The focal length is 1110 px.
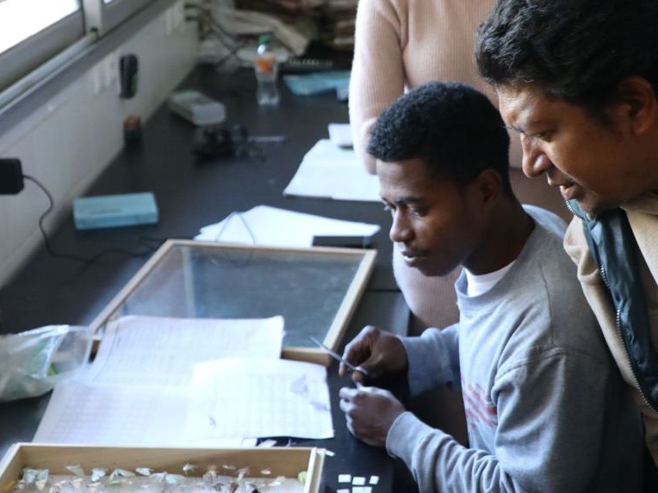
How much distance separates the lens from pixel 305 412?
1.58 meters

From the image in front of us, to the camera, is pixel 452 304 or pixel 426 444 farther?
pixel 452 304

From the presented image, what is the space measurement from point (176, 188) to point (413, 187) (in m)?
1.09

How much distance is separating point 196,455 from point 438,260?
0.42 meters

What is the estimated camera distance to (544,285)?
1.42 m

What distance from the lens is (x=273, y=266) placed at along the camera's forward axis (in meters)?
2.10

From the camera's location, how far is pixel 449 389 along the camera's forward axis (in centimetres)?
177

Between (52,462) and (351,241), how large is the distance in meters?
0.92

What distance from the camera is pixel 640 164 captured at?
1.18 m

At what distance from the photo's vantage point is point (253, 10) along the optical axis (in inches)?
149

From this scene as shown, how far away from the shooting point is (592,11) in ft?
3.65

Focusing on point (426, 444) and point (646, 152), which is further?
point (426, 444)

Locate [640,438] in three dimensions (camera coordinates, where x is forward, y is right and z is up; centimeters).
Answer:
(144, 41, -25)

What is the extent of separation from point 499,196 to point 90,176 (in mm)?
1314

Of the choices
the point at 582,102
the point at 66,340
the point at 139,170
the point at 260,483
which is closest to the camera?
the point at 582,102

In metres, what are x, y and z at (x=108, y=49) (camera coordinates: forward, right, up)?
(2.70, -0.53, 0.47)

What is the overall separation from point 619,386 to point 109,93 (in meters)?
1.72

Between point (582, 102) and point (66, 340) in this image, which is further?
point (66, 340)

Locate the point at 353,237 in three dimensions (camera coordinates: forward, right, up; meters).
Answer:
(2.20, 0.05, 0.02)

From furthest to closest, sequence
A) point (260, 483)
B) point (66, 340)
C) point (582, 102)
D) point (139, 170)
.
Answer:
point (139, 170)
point (66, 340)
point (260, 483)
point (582, 102)

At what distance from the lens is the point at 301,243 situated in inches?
87.1

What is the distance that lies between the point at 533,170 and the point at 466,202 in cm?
31

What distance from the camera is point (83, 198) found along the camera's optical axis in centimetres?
242
